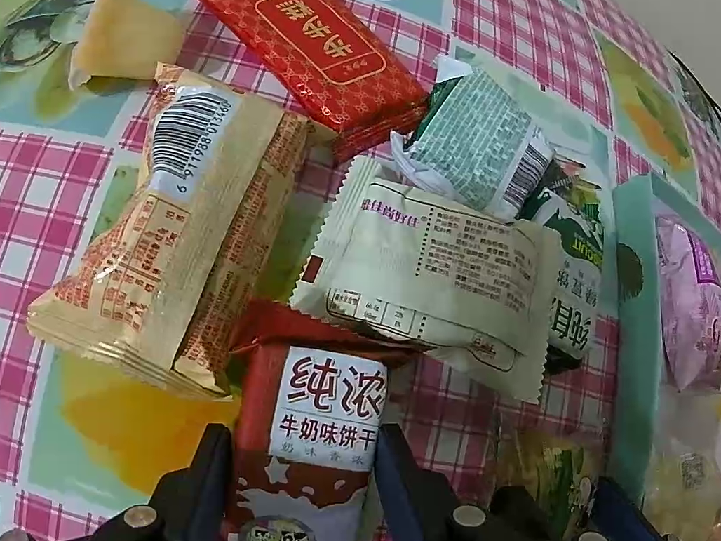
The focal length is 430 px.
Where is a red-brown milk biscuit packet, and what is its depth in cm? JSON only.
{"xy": [314, 386], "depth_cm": 11.3}
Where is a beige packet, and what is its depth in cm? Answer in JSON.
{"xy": [404, 263], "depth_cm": 13.2}
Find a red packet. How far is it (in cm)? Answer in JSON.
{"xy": [345, 76], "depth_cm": 15.0}
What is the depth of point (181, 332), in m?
0.109
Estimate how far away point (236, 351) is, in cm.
12.0
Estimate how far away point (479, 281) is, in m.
0.128
